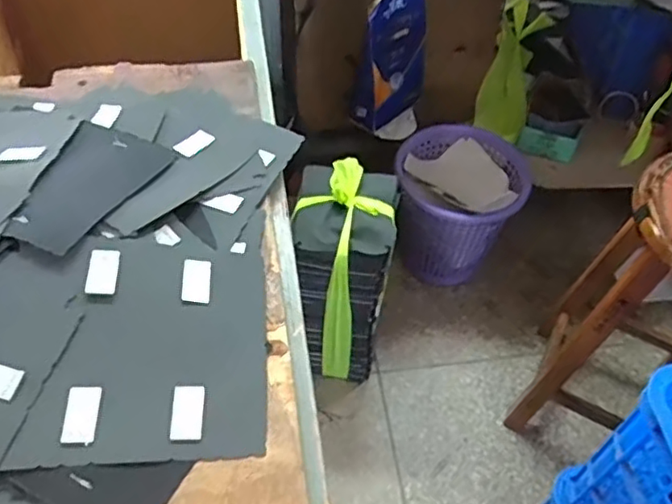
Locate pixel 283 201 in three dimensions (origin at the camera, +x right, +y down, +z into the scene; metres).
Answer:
(-0.049, -0.047, 0.579)

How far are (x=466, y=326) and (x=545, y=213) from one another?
14.35 inches

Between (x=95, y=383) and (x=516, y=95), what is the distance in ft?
5.348

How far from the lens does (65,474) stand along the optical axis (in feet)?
1.276

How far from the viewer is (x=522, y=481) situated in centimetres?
120.9

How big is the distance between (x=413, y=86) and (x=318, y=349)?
66.8 centimetres

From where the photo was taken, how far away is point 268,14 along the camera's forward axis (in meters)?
1.268

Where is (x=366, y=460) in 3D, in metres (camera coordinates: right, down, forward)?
(0.059, 0.408, 1.211)

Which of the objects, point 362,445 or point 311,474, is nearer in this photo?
point 311,474

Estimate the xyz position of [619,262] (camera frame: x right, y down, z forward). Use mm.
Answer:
(540, 19, 1184)

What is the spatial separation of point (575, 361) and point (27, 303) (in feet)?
3.026

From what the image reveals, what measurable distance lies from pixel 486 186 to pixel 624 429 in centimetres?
80.9

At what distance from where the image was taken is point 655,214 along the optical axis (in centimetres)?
82.5

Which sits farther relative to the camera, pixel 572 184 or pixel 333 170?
pixel 572 184

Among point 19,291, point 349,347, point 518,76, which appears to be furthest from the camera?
point 518,76

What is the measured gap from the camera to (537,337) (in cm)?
140.6

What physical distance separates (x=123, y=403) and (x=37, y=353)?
0.069 m

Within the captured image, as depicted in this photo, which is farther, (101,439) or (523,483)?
(523,483)

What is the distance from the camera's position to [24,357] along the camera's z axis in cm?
41.8

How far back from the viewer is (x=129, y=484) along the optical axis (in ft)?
1.287

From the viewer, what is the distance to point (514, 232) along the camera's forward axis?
162.5 centimetres

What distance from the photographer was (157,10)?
114.6cm

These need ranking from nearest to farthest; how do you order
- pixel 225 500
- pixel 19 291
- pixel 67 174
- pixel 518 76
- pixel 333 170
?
pixel 225 500
pixel 19 291
pixel 67 174
pixel 333 170
pixel 518 76
